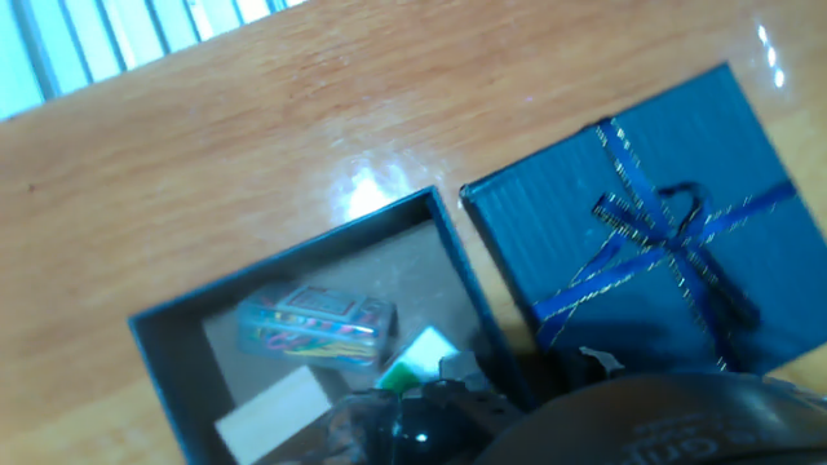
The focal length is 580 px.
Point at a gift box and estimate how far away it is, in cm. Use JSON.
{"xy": [650, 233], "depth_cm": 29.1}
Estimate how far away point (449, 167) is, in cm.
32.9
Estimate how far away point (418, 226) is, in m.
0.32
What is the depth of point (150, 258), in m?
0.33
